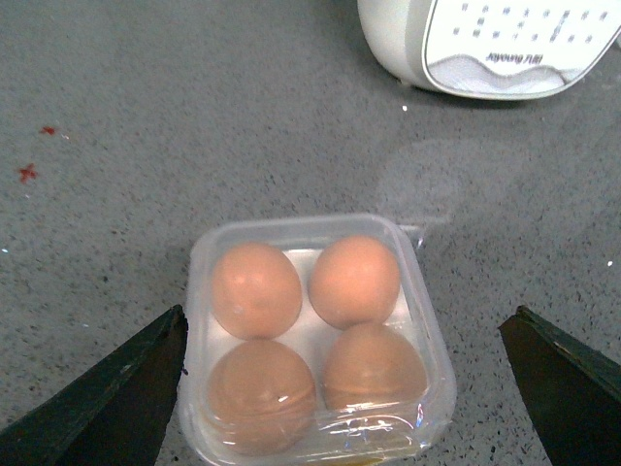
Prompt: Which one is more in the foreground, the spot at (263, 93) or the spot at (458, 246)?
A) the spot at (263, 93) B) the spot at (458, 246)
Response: B)

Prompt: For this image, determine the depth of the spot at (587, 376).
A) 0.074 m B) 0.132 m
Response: A)

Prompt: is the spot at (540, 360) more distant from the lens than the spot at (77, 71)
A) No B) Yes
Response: A)

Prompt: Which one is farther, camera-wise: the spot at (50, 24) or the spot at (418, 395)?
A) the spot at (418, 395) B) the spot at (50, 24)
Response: B)

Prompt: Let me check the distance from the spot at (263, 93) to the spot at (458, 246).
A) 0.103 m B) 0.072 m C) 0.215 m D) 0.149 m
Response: C)

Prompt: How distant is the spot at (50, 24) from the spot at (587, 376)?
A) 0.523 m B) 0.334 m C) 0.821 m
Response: A)

